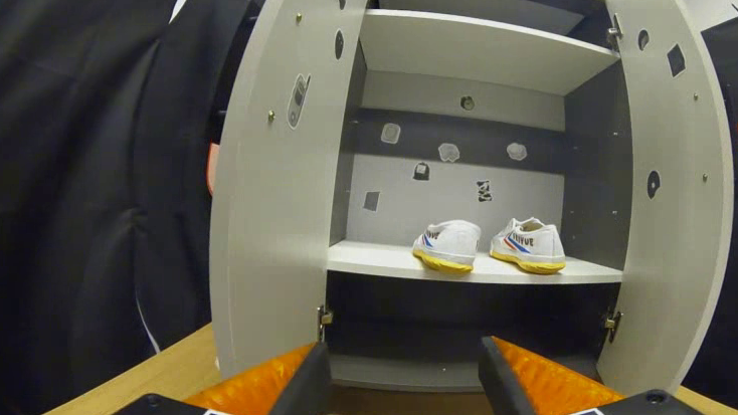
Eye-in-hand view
Depth check: which is nearer the camera, the point at (360, 325) or the grey shoe cabinet at (476, 48)?
Answer: The grey shoe cabinet at (476, 48) sits closer.
What's the camera-distance offset of the point at (169, 318) beyond the point at (448, 211)?
Answer: It's 0.17 m farther away.
Estimate how far from the lens the point at (432, 208) is.
Answer: Looks like 0.71 m.
How far back from the lens is the point at (306, 218)?
Answer: Around 0.34 m.
Which is closer to where the photo was taken from, the point at (243, 6) or the point at (465, 112)?
Answer: The point at (465, 112) sits closer.
From the point at (243, 6), how far is the grey shoe cabinet at (476, 48)?
Answer: Around 0.89 m.
Measure the point at (360, 325) to the point at (448, 211), straight line.
Answer: Estimated: 0.36 m.
